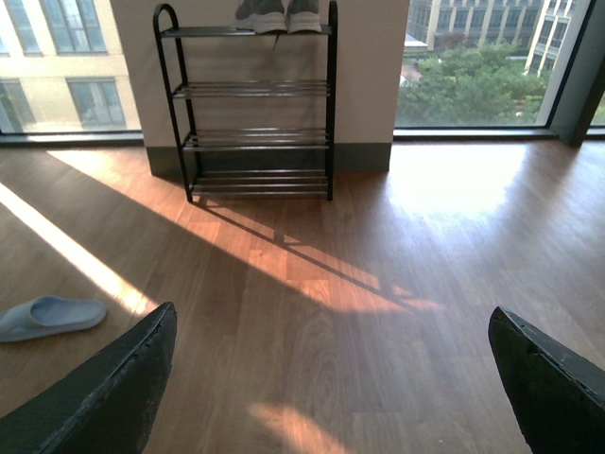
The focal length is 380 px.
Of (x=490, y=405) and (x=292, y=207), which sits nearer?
(x=490, y=405)

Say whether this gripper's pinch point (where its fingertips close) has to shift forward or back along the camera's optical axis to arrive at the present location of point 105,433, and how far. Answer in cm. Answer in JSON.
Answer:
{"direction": "back", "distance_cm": 3.1}

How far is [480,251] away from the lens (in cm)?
99.5

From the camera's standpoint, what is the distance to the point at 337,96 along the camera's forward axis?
1.246 metres

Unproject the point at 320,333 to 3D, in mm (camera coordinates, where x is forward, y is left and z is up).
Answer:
(773, -37, -209)

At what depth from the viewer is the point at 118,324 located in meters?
0.790

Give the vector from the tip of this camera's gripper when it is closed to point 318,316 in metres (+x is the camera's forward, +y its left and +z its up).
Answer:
(0.711, -0.025, -0.160)

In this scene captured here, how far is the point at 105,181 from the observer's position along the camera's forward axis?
1398 mm

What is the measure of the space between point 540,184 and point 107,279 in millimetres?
1416

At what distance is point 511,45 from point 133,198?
5.219ft

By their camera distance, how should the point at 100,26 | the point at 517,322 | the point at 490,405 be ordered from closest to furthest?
the point at 517,322
the point at 490,405
the point at 100,26

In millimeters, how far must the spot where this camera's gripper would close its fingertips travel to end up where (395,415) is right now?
618

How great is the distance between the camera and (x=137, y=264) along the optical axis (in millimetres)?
958

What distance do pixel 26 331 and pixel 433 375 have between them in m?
0.813

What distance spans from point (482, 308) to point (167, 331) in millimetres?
855

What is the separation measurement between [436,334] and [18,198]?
4.555 feet

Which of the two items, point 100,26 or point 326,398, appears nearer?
point 326,398

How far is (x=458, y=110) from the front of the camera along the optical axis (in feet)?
5.444

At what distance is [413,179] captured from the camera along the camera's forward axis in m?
1.388

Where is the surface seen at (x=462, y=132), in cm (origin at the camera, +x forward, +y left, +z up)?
(165.4, -70.6, 43.6)

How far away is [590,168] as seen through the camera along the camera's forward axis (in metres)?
1.440

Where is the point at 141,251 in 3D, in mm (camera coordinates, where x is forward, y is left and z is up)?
(1008, 434, -53)

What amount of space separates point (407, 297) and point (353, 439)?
1.154ft

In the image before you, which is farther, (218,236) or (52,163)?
(52,163)

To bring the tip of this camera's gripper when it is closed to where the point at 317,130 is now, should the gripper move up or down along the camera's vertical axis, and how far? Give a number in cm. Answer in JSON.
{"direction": "up", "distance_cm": 37.3}

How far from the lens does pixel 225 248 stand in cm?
102.5

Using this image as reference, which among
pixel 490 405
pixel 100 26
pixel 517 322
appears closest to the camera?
pixel 517 322
